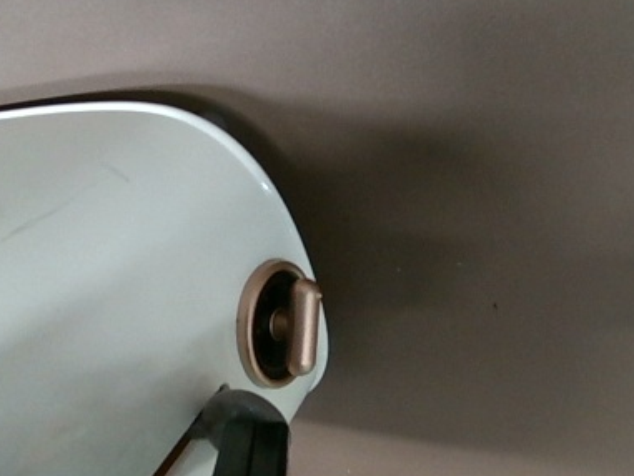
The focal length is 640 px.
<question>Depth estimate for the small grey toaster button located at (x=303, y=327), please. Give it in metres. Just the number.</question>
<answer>0.20</answer>
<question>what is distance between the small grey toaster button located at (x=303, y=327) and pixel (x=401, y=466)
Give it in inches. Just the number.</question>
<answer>5</answer>
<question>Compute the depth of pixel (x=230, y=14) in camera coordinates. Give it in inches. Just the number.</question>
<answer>8</answer>
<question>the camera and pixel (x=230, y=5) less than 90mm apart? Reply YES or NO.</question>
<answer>NO</answer>
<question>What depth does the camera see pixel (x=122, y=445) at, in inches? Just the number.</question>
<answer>6</answer>
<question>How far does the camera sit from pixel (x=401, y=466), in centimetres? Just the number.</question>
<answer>29</answer>
